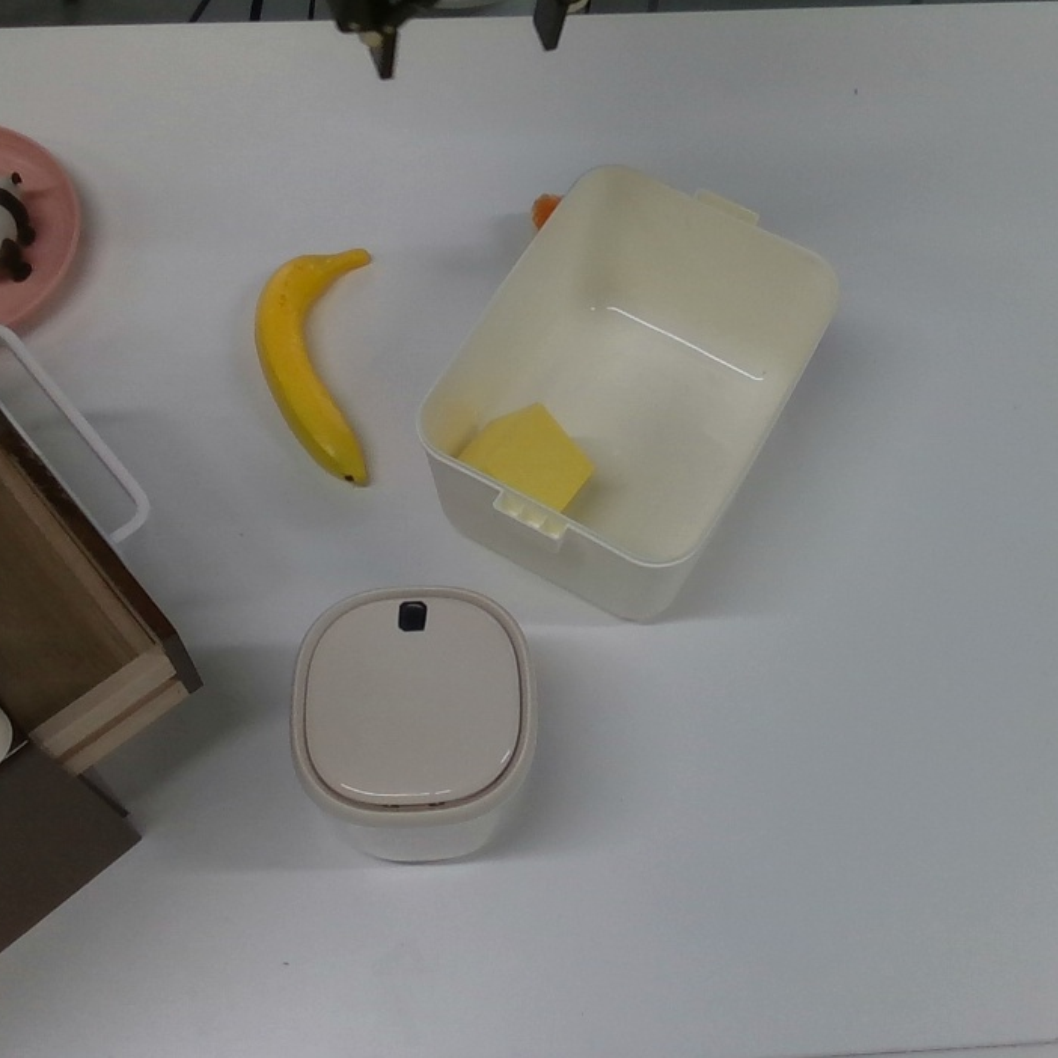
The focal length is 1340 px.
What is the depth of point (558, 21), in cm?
70.4
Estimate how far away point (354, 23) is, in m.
0.647
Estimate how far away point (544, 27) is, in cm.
71.5
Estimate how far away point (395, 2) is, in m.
0.645
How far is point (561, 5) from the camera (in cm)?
69.2
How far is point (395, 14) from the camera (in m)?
0.652
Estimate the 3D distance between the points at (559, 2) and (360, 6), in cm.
11.1
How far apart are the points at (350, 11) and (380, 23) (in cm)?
2.0
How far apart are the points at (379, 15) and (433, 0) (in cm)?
2.8
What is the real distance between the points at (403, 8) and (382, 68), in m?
0.046
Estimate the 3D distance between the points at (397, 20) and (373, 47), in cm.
2.7
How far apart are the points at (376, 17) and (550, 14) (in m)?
0.101
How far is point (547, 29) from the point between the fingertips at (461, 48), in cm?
4.7
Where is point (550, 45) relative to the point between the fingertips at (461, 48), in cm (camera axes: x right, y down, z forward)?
4.7, -0.4, 0.6
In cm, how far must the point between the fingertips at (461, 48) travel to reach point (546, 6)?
5.0
